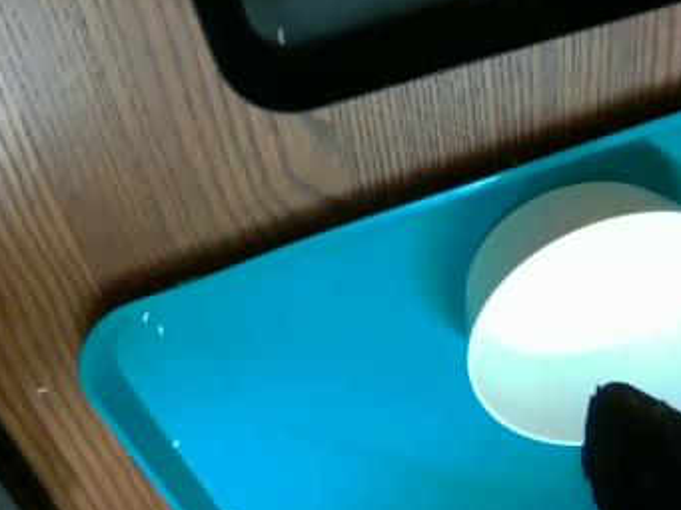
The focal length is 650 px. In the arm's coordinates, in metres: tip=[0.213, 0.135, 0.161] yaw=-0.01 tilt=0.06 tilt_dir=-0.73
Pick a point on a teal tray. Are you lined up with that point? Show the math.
Teal tray: pixel (274, 377)
Spot straight below the gripper: (260, 73)
Gap right in the picture: about 0.008 m
Gap up in the picture: about -0.168 m
Picture right, in the arm's axes = (cos(yaw), sin(yaw)) = (cos(-0.01), sin(-0.01)) = (1.000, -0.010)
Picture up, in the arm's axes = (-sin(yaw), cos(yaw)) = (0.010, 1.000)
Move = gap right * picture right + gap up * picture up = 0.008 * (1.000, -0.010) + (-0.168) * (0.010, 1.000) = (0.006, -0.168) m
Target = tip + move = (0.213, 0.135) + (0.006, -0.168) = (0.219, -0.033) m
Distance to move = sqrt(0.006^2 + (-0.168)^2) = 0.168 m
Lined up (within 0.02 m)? 0.168 >= 0.02, so no
